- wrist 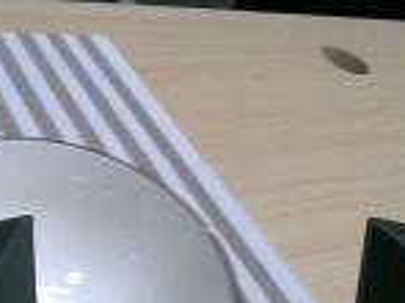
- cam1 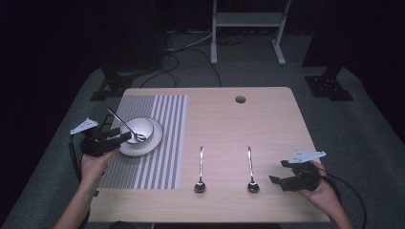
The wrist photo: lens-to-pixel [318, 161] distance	42.7 centimetres
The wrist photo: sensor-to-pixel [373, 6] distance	184.9 centimetres
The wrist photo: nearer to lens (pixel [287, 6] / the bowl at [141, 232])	the bowl at [141, 232]
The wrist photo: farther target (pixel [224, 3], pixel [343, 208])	pixel [224, 3]
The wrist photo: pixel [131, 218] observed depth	21.6 centimetres
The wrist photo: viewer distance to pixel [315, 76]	54.0 centimetres
